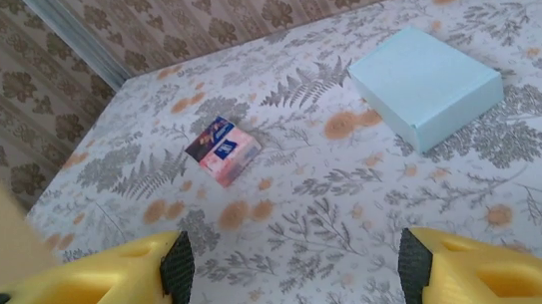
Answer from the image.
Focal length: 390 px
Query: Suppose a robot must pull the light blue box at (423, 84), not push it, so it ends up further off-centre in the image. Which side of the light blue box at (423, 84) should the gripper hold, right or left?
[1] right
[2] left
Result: [1]
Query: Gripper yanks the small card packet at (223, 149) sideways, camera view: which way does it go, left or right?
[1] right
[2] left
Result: [1]
